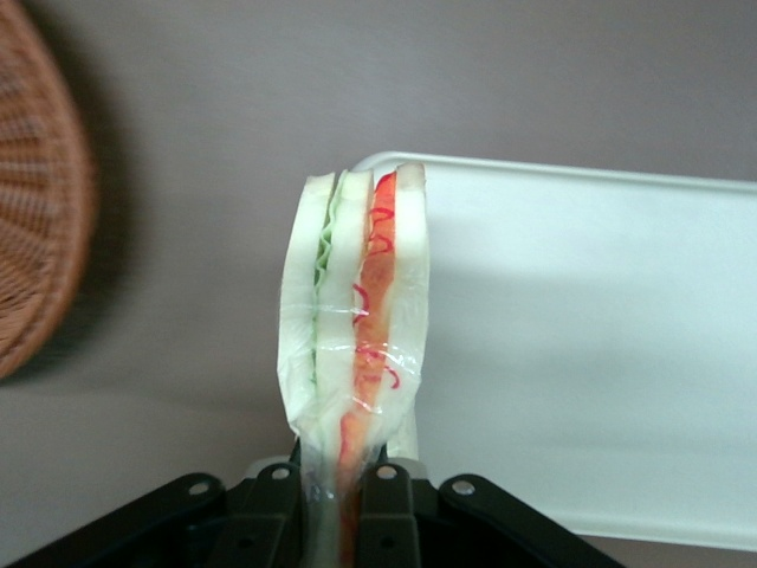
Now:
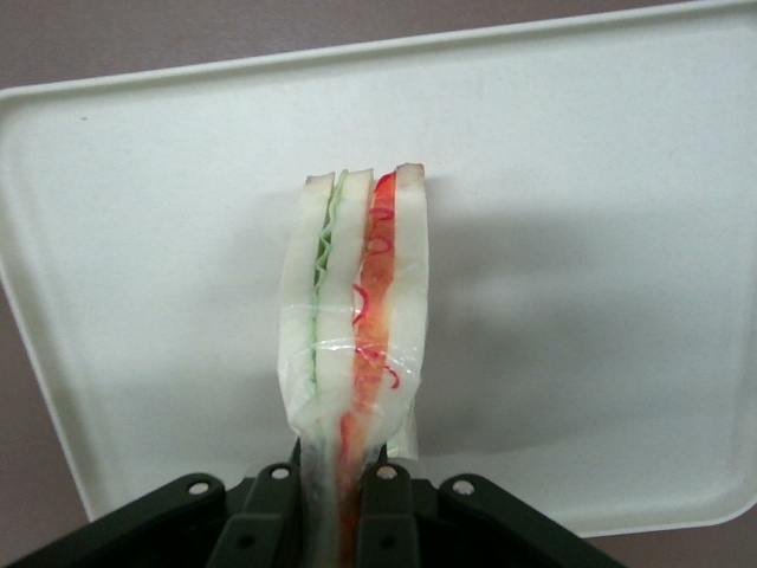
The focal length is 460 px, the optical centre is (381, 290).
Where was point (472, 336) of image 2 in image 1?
[647, 379]
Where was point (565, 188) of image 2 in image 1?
[740, 292]
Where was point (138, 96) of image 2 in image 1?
[476, 172]
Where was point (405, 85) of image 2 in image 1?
[653, 204]
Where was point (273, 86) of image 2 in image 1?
[568, 186]
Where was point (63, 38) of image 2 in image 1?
[440, 126]
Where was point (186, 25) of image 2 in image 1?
[523, 135]
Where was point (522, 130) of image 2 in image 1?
[721, 248]
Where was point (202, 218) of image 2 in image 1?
[489, 259]
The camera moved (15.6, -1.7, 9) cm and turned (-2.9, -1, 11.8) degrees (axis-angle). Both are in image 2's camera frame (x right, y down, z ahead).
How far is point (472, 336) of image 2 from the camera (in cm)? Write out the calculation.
Match in image 1: (647, 379)
Lens distortion: small
With the camera's turn undone = (647, 379) rotated by (2.9, 1, -11.8) degrees = (667, 299)
Parallax in x = 667 − 472 = 195 px
Pixels from centre = 667 − 381 = 286 px
Depth = (focal length × move right − pixels from centre × move ahead) ÷ parallax = (460 × 15.6 − 286 × 9) ÷ 195 = (7176 − 2574) ÷ 195 = 4602 ÷ 195 = 23.6 cm
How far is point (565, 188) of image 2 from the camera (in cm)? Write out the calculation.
Match in image 1: (740, 292)
Lens distortion: small
With the camera's turn undone = (740, 292) rotated by (2.9, 1, -11.8) degrees = (745, 193)
Parallax in x = 745 − 565 = 180 px
Pixels from centre = 745 − 381 = 364 px
Depth = (focal length × move right − pixels from centre × move ahead) ÷ parallax = (460 × 15.6 − 364 × 9) ÷ 180 = (7176 − 3276) ÷ 180 = 3900 ÷ 180 = 21.7 cm
